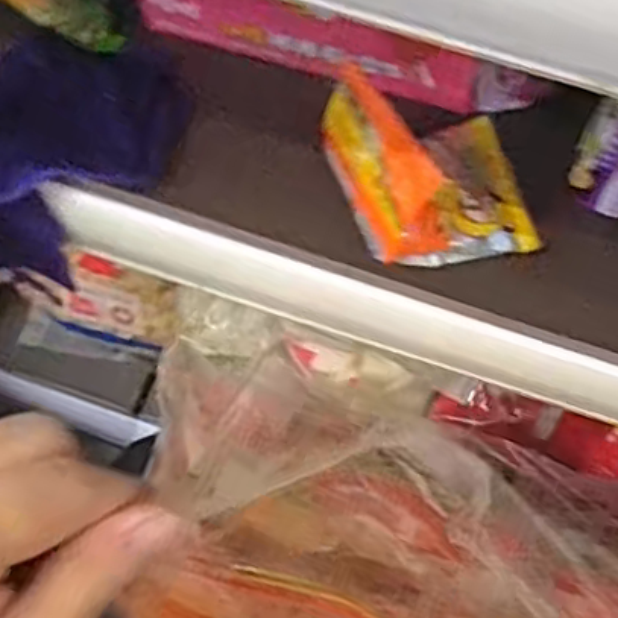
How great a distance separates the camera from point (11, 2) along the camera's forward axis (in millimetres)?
496

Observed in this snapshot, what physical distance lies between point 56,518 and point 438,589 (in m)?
0.14

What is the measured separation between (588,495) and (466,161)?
20.4 centimetres

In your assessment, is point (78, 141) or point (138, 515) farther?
point (78, 141)

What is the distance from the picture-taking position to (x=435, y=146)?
465 mm

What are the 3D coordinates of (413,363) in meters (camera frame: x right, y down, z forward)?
(0.075, 0.039, 0.597)

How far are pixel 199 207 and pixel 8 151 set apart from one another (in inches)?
4.39

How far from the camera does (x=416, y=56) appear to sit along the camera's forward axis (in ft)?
1.52

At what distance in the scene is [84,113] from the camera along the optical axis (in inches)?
19.81

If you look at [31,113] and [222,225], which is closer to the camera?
[31,113]

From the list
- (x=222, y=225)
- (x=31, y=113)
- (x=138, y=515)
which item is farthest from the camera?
(x=222, y=225)

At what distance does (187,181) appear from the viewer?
1.764ft

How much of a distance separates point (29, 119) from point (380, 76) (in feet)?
0.61

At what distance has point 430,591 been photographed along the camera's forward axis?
303 millimetres

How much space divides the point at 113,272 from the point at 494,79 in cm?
35.5

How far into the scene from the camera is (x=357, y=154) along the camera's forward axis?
0.43 meters

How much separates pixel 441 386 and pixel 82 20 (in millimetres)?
314

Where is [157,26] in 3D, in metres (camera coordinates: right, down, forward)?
(-0.082, -0.156, 0.512)

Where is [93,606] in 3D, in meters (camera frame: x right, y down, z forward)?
(-0.058, 0.082, 0.235)

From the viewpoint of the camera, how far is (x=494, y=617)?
1.002ft

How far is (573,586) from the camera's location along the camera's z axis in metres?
0.36

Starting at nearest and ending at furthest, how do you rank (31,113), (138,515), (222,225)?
(138,515) < (31,113) < (222,225)
